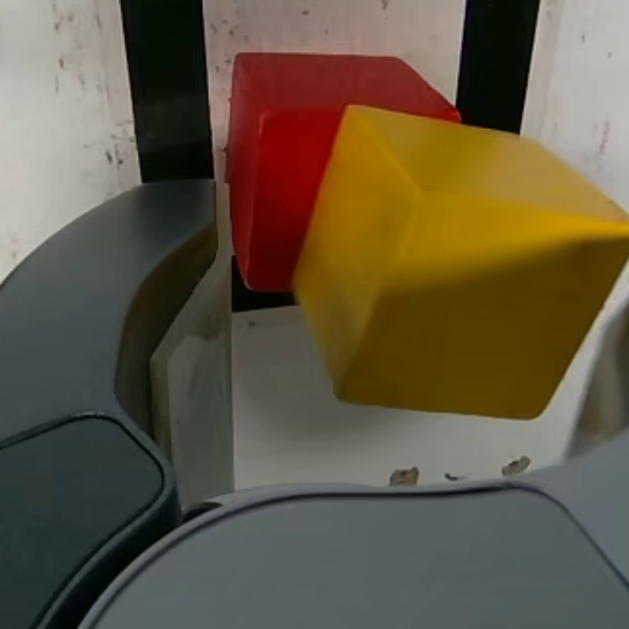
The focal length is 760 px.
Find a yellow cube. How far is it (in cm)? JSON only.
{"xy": [462, 263], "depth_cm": 11.9}
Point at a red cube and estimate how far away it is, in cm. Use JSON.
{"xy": [289, 98], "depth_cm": 15.1}
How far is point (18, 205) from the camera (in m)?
0.19
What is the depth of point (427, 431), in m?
0.25
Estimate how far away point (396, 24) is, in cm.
17.7
